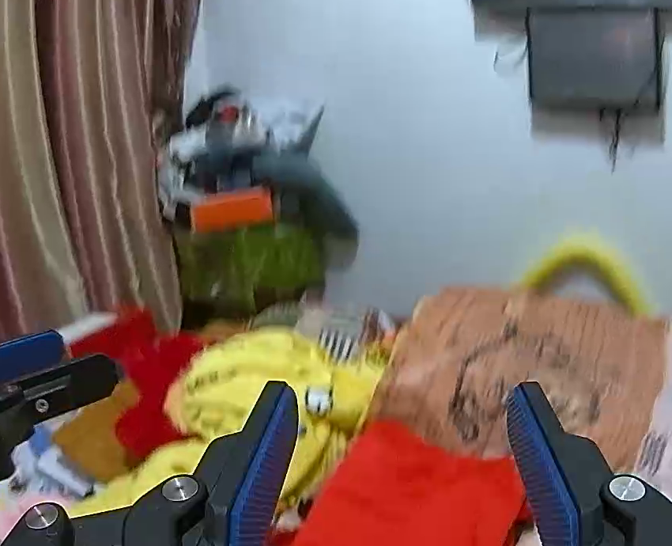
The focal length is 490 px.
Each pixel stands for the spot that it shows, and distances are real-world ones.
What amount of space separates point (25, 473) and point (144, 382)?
0.30 meters

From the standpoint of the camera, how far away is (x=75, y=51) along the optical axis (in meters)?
1.44

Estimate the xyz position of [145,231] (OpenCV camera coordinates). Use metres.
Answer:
(-0.712, -0.153, 1.712)

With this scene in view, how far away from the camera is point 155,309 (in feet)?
5.73

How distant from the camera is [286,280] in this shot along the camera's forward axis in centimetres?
173.8

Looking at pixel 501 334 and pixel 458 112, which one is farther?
pixel 458 112

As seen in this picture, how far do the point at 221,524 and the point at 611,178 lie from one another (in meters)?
1.50

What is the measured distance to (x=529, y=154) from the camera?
1404 mm

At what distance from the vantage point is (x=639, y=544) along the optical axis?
0.182 feet

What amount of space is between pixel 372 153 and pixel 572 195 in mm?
730

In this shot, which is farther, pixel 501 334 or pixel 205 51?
pixel 205 51

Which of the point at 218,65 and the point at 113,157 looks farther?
the point at 218,65

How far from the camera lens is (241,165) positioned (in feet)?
5.21

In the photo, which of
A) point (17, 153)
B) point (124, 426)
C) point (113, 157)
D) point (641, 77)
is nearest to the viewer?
point (124, 426)

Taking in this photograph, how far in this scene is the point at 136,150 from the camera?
1688mm

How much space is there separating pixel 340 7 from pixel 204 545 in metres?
1.86

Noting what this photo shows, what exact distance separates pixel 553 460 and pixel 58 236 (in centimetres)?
172.8

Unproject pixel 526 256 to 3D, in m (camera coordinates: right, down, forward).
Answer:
(0.626, -0.055, 1.512)

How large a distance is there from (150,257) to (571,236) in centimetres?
147.2

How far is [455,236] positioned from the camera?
1.64 metres

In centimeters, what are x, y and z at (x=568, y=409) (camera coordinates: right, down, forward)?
(33.5, 20.1, 62.9)

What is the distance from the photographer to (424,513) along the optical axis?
0.48m

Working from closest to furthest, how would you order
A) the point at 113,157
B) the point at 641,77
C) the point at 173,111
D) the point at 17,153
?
the point at 641,77, the point at 17,153, the point at 113,157, the point at 173,111
